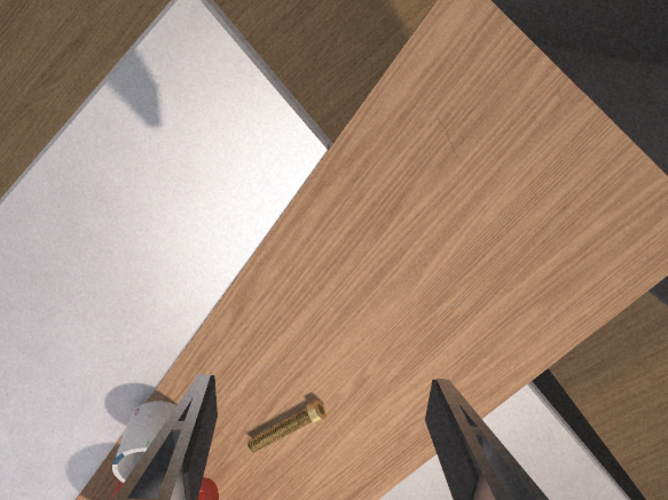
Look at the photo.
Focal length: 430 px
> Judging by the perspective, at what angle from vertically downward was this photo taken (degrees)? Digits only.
30
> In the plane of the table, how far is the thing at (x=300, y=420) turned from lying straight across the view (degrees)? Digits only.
34
